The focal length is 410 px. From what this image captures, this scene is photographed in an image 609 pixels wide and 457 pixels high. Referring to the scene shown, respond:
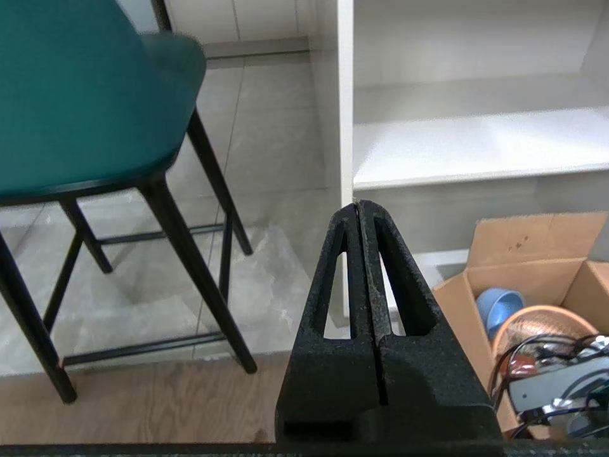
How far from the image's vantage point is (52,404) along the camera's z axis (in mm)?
889

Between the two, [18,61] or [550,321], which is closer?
[18,61]

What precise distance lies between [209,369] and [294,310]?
0.24 m

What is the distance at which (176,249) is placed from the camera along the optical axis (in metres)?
0.68

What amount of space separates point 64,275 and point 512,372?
92.5 centimetres

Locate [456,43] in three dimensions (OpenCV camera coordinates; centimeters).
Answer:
(30.8, -37.6, 80.3)

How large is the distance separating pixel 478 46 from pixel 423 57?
114 millimetres

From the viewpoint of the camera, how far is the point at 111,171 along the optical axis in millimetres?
524

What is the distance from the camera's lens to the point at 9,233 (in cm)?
131.2

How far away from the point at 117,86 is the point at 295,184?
0.94 metres

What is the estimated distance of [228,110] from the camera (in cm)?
180.1

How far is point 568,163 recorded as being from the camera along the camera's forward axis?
0.62 m

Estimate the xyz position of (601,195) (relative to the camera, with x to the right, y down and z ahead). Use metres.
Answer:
(0.620, -0.070, 0.807)

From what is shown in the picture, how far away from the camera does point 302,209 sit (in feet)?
4.21

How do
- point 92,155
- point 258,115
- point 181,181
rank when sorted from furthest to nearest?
point 258,115, point 181,181, point 92,155

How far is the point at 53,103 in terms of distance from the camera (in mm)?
434

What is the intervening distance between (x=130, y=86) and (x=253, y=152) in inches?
42.60

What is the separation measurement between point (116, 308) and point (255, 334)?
1.259 ft

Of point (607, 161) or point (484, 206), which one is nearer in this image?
point (607, 161)

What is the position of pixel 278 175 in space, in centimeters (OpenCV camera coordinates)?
(-9.3, -18.5, 142.4)

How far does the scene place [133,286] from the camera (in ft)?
3.65

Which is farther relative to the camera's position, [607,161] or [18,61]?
[607,161]

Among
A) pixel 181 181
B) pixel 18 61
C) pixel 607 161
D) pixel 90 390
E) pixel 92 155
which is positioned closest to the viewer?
pixel 18 61
